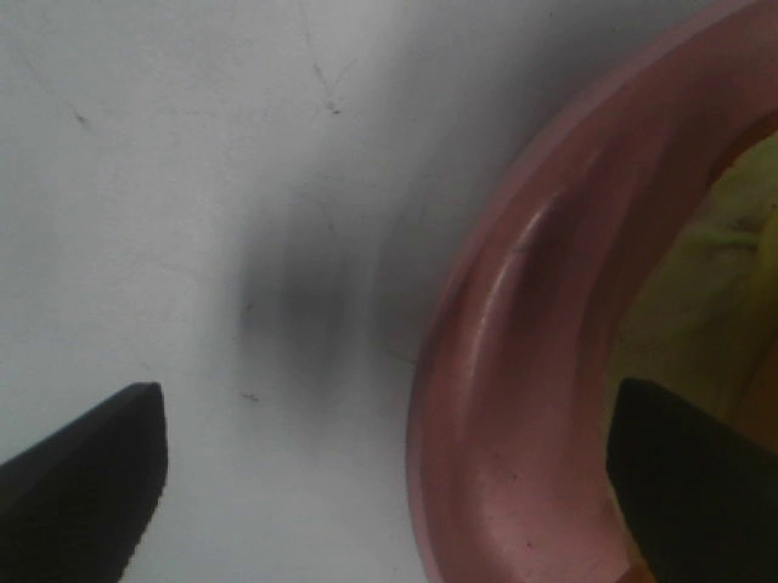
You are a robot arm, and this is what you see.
Operator: From the wrist camera view, how far is the pink round plate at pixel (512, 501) from the fingertips? A rough figure will do.
Robot: Around 3 inches.
